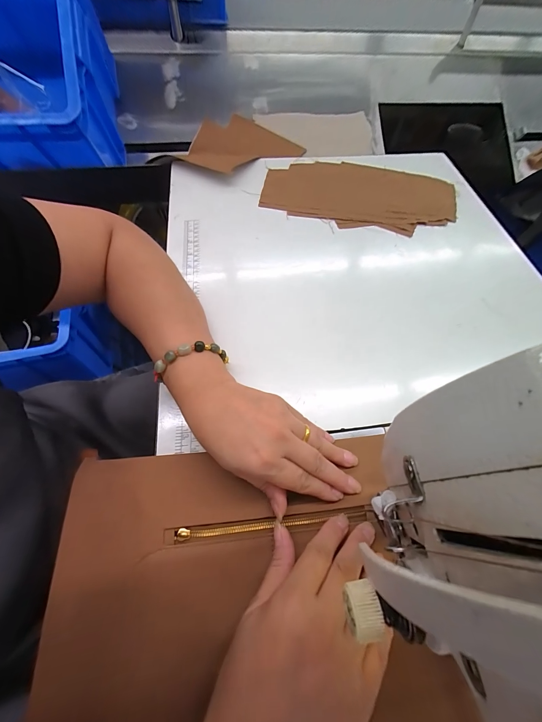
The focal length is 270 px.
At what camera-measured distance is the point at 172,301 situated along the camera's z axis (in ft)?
0.93

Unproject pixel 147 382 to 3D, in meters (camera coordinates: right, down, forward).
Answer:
(-0.202, 0.036, 0.442)

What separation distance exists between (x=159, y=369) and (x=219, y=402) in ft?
0.23

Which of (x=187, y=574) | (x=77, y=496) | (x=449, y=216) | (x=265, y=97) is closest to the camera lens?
(x=187, y=574)

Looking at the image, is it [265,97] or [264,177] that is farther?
[265,97]

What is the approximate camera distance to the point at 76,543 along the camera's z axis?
0.23 m

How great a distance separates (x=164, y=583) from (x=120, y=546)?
0.05m

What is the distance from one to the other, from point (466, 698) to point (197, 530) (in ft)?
0.72

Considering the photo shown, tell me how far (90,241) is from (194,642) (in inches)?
13.45

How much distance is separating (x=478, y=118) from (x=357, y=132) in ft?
4.84

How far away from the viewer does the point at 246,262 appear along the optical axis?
50.9 centimetres

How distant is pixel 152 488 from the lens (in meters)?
0.24

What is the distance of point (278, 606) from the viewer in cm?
16.7

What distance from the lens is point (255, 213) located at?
1.470 feet

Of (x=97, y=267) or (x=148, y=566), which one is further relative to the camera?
(x=97, y=267)

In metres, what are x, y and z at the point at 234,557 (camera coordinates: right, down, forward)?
(-0.030, 0.161, 0.221)

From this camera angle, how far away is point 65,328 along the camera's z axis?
48.7cm

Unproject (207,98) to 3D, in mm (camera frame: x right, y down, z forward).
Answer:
(-189, -784, 807)

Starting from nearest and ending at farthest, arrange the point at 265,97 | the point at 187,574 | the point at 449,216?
the point at 187,574 → the point at 449,216 → the point at 265,97

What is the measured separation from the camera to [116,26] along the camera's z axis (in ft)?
1.91

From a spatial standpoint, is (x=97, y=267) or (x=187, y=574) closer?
(x=187, y=574)

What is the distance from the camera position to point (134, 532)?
8.96 inches
